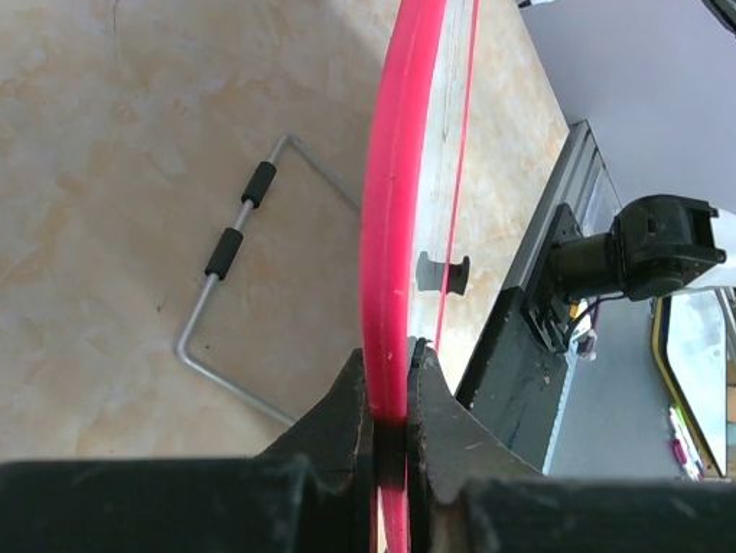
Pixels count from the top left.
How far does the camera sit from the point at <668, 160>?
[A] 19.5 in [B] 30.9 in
[B]
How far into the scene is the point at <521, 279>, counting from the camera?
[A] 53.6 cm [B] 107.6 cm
[A]
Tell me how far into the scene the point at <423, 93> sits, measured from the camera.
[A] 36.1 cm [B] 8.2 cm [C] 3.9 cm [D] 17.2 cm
[B]
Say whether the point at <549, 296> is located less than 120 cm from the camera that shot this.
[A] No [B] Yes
[B]
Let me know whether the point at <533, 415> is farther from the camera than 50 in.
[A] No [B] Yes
[A]
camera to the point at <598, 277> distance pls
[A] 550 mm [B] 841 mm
[A]
